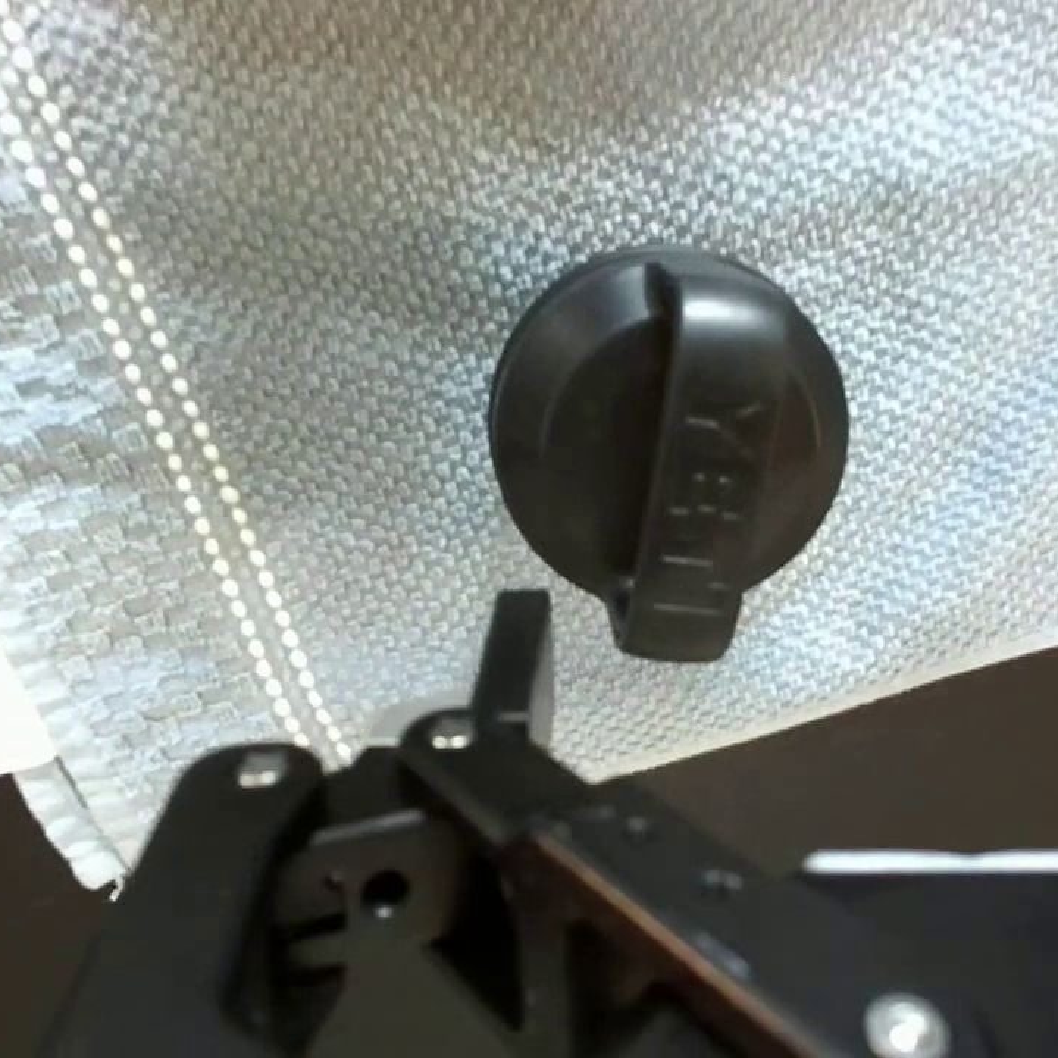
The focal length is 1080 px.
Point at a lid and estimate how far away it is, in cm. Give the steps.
Location: (613, 426)
Opposite edges: (515, 329), (802, 546)
Apparent size = sqrt((802 - 515)^2 + (546 - 329)^2) = 360 px
Physical size: about 7.4 cm
Distance from the camera = focal length * physical size / apparent size = 1080 * 7.4 / 360 = 22.2 cm
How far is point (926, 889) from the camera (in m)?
0.09
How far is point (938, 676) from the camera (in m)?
0.30
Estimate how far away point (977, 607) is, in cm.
29.8
